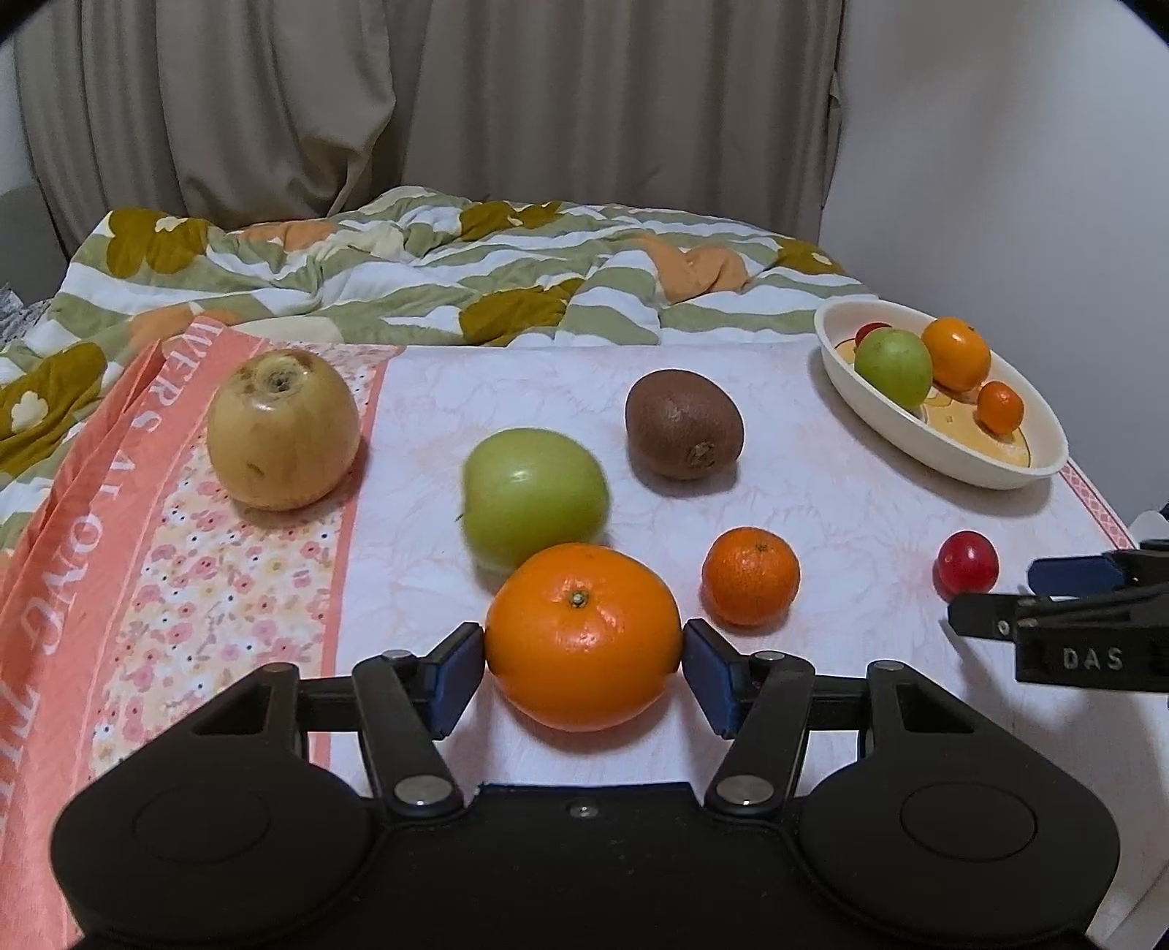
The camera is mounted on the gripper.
Operator: Suppose someone stood far beyond both objects, looking straight back toward the camera. Which would be nearer to them, the brown kiwi or the big orange located at 582,628?
Robot: the brown kiwi
Operator: Towing the big orange located at 582,628 and the brown kiwi away from the lens together, is the brown kiwi the trailing one?
Robot: no
